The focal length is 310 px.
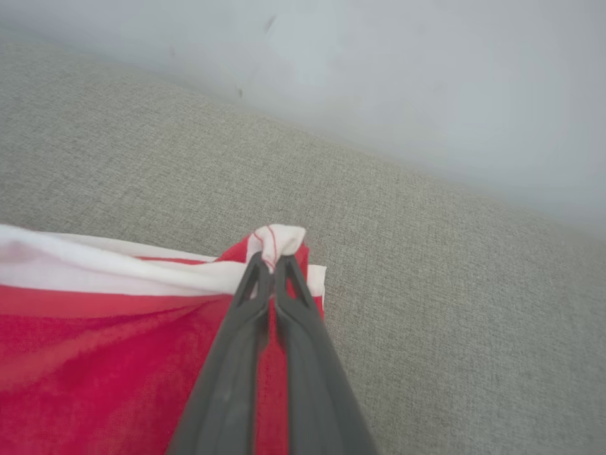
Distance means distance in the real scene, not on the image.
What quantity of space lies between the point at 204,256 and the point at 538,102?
0.344 m

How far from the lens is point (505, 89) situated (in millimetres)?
310

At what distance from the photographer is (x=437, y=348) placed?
0.531ft

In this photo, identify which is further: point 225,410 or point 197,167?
point 197,167

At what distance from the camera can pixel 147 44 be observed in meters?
0.375

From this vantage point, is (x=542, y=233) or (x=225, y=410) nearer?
(x=225, y=410)

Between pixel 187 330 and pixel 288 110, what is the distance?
0.324 metres

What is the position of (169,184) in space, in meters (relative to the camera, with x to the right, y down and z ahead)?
(-0.082, -0.027, 0.186)

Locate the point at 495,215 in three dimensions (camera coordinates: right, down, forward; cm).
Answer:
(14.4, -0.9, 23.9)

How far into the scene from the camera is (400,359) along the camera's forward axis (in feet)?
0.504

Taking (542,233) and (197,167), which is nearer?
(197,167)

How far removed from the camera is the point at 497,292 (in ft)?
0.633

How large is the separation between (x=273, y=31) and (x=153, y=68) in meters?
0.177

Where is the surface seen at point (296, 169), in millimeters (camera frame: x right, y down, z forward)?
(-5, -40, 219)

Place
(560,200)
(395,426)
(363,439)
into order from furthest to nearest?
(560,200)
(395,426)
(363,439)

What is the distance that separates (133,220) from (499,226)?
24.7 centimetres

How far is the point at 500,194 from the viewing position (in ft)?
1.319

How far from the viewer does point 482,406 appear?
15.0 centimetres

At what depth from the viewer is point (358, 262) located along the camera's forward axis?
0.598 feet

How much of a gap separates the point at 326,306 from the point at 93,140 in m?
0.180

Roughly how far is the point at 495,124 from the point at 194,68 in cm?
34.9

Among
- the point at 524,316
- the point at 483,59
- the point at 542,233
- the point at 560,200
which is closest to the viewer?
the point at 524,316

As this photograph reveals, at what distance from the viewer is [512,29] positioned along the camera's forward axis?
0.274 metres
